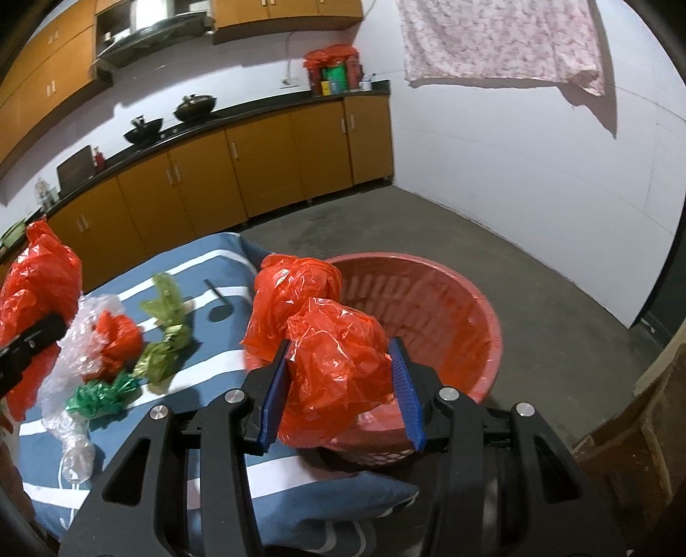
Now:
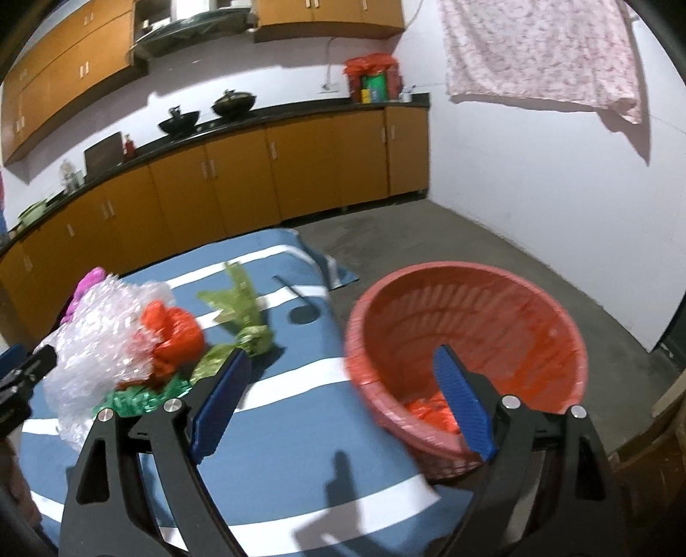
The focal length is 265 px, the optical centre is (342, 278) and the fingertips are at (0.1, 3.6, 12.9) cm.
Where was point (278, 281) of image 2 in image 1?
[207, 284]
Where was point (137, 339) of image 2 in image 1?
[92, 342]
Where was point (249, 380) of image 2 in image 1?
[172, 371]
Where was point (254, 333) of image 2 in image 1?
[172, 332]
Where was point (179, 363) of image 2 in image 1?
[125, 360]
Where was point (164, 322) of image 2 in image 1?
[110, 327]
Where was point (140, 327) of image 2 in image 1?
[93, 332]
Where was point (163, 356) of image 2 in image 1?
[111, 354]
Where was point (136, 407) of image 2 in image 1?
[92, 396]
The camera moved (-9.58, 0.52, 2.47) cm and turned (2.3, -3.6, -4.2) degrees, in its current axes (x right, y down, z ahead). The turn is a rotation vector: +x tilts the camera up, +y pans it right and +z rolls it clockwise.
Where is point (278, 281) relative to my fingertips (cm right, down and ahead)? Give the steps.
In image 1: (207, 284)
Lens distortion: too large to triangulate
Depth ~ 35.2 cm
Right of the camera = (x - centre x) * depth / focal length = (278 - 342) * 35.2 / 265 = -8.5 cm
Down from the camera = (y - centre y) * depth / focal length = (281 - 278) * 35.2 / 265 = 0.4 cm
From the fingertips = (right, down, depth) - fingertips = (-8.5, 0.4, 35.2) - (0.1, 3.6, 12.9) = (-8.6, -3.2, 22.3) cm
Between the fingers? no
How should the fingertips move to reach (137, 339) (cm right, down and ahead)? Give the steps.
In image 1: (92, 342)
Lens distortion: too large to triangulate
Depth ~ 17.0 cm
Right of the camera ~ -17.4 cm
Down from the camera ~ 5.2 cm
From the fingertips = (right, down, depth) - fingertips = (-17.4, 5.2, 17.0) - (0.1, 3.6, 12.9) = (-17.5, 1.6, 4.1) cm
Between the fingers? no
